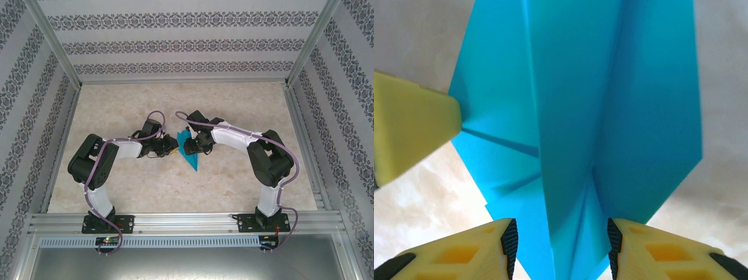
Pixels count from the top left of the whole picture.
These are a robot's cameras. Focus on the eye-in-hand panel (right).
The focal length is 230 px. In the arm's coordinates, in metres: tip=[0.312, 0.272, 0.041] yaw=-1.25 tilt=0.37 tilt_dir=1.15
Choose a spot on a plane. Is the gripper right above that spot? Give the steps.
Plane: pixel (649, 117)
Going straight down, the gripper lands at: (573, 206)
Error right in the image ≈ 0.031 m
Error up in the image ≈ 0.043 m
Image right, in the arm's axes = (cos(yaw), sin(yaw)) = (cos(-1.25), sin(-1.25)) = (0.315, -0.949)
Image up, in the arm's axes = (-sin(yaw), cos(yaw)) = (0.949, 0.315)
Move = error right × image right + error up × image up = 0.031 × (0.315, -0.949) + 0.043 × (0.949, 0.315) = (0.051, -0.016) m
Goal = tip + move = (0.312, 0.272) + (0.051, -0.016) = (0.363, 0.256) m
Length of the move = √(0.051² + (-0.016)²) = 0.053 m
Lined up (within 0.02 m)? 0.053 ≥ 0.02, so no
